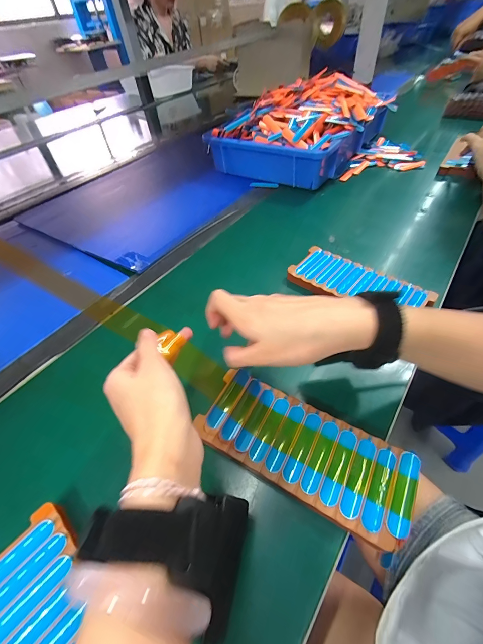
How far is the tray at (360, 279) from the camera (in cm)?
37.4
